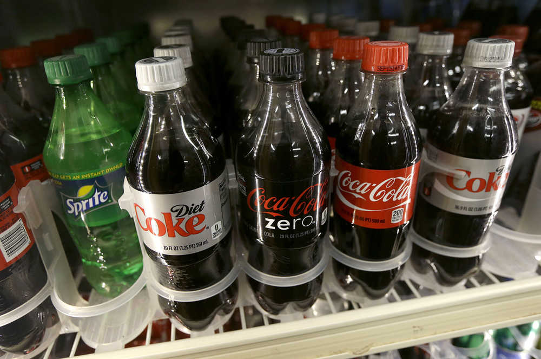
In the depth comparison of the green bottle at (x=90, y=176) and the white bottle cap at (x=160, y=73), the closer one is the white bottle cap.
The Euclidean distance from the white bottle cap at (x=160, y=73) to the green bottle at (x=90, y=176) measures 10.8 centimeters.
Seen from the camera, the surface at (x=183, y=244) lies at a depth of 35.9 centimeters.
The coca-cola bottle at (x=180, y=195) is at a depth of 34.2 centimeters.
The real-world distance between the coca-cola bottle at (x=180, y=195) and the green bottle cap at (x=67, y=69) is approximately 12.3 centimeters.
The range from the camera to the surface at (x=357, y=149) is 38.0 centimeters.
The camera sees the green bottle cap at (x=67, y=69) at a depth of 35.6 centimeters.
